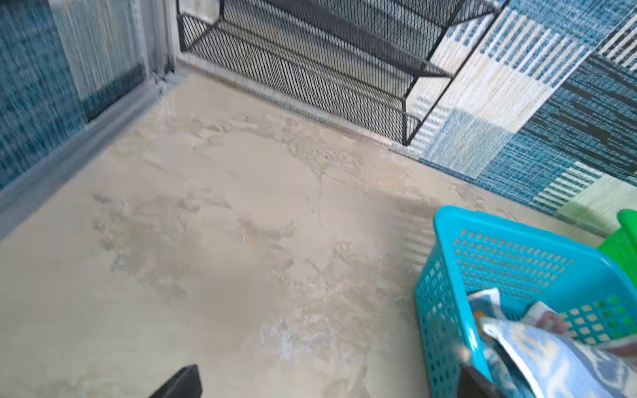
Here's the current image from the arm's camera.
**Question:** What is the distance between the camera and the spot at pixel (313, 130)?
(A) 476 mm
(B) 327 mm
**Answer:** (A)

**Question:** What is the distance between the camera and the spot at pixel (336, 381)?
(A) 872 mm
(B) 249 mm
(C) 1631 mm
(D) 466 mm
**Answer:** (B)

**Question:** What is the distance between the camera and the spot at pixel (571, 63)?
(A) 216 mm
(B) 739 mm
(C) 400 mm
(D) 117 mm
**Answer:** (C)

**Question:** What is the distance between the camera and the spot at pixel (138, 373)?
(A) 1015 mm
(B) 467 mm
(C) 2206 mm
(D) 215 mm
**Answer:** (D)

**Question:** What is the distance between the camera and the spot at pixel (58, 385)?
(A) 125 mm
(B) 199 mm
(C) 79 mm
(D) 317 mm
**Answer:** (B)

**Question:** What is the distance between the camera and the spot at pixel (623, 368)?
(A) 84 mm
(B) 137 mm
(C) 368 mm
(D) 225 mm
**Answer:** (D)

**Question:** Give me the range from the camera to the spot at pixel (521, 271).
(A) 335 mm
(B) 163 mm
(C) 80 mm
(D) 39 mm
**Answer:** (A)

